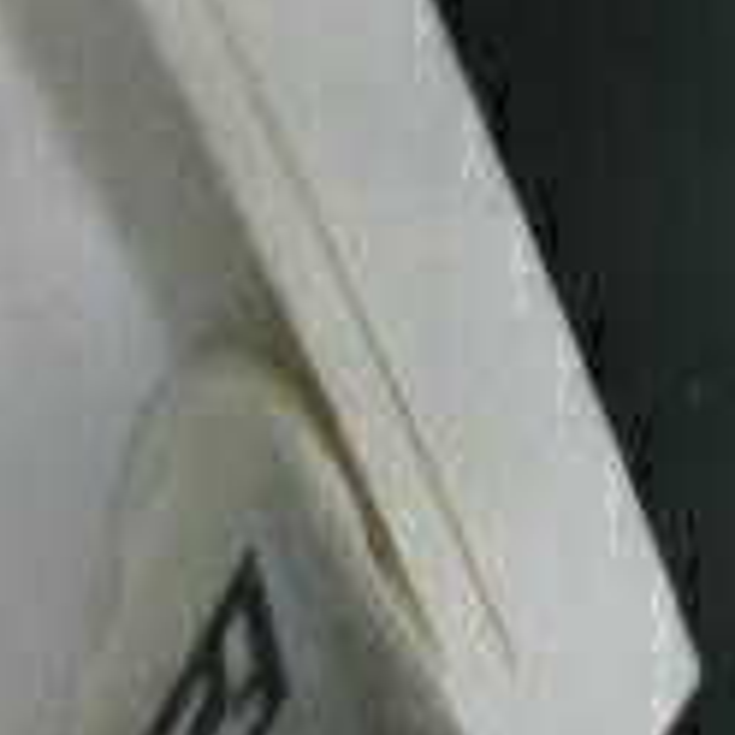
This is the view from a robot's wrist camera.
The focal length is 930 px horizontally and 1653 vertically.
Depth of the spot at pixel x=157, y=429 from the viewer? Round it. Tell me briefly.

The camera is 13cm from the spot at pixel x=157, y=429.

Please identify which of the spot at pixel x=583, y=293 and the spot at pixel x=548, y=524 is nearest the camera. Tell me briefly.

The spot at pixel x=548, y=524 is closest.

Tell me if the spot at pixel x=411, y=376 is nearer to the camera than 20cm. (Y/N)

Y

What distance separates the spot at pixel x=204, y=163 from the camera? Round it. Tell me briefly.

About 14cm from the camera.

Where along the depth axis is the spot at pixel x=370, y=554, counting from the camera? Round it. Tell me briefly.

Somewhere near 13cm.

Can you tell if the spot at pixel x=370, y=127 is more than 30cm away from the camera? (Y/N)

N

